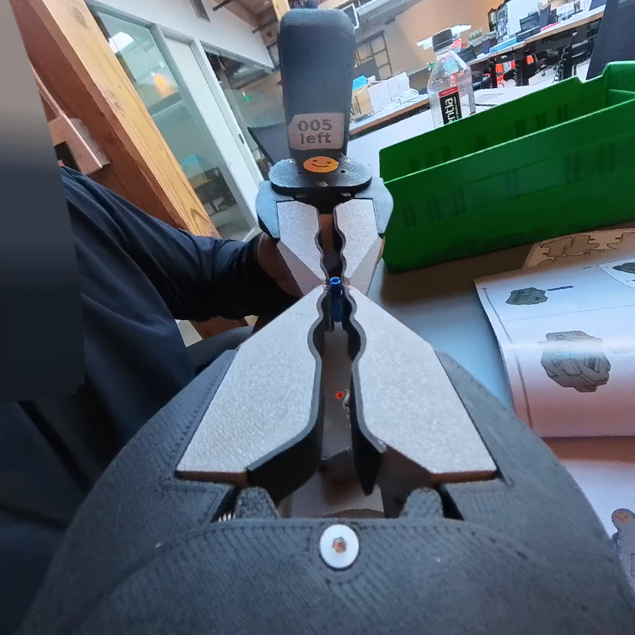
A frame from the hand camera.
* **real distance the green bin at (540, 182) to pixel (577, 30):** 3.35 m.
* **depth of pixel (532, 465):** 0.06 m.
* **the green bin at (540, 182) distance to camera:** 0.27 m.
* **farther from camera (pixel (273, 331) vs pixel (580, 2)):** Pixel (580, 2).
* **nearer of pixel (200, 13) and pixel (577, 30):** Pixel (577, 30).
